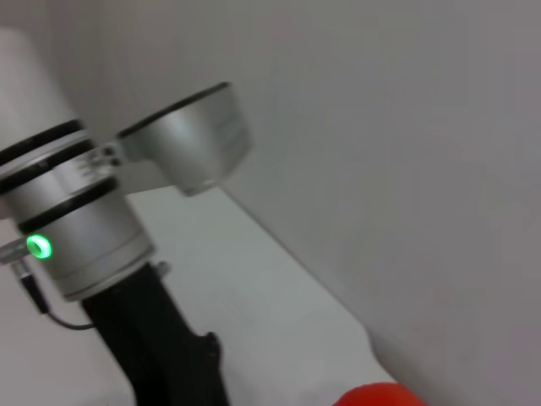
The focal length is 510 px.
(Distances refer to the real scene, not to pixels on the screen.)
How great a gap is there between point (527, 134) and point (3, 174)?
349mm

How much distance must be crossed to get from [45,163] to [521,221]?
1.129 feet

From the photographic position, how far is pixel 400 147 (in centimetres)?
48.5

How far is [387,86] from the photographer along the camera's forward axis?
476mm

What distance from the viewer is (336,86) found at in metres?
0.529

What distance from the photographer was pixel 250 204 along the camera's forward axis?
0.746 m

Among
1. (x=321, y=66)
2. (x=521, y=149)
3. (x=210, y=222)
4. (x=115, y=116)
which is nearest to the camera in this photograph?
(x=521, y=149)

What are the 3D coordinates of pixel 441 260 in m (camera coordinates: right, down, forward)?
(0.155, 0.053, 0.483)

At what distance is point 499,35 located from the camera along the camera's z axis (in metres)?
0.380

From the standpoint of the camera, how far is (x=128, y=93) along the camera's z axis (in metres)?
0.977

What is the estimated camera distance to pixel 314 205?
622mm

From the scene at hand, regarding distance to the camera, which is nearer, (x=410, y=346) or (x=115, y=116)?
(x=410, y=346)

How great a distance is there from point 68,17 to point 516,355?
904 millimetres

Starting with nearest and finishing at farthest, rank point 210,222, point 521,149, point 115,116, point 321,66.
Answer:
point 521,149 → point 321,66 → point 210,222 → point 115,116

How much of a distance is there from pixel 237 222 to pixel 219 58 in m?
0.232

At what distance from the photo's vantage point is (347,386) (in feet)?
1.759

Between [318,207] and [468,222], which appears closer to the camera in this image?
[468,222]

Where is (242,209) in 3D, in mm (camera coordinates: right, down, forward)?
(-52, 8, 777)

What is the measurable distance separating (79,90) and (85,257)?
2.704ft

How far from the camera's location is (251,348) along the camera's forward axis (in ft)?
1.835

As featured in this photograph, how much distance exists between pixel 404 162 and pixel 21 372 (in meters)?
0.420

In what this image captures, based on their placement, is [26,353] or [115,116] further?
[115,116]

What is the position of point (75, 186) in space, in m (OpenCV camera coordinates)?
(-0.108, -0.010, 0.278)
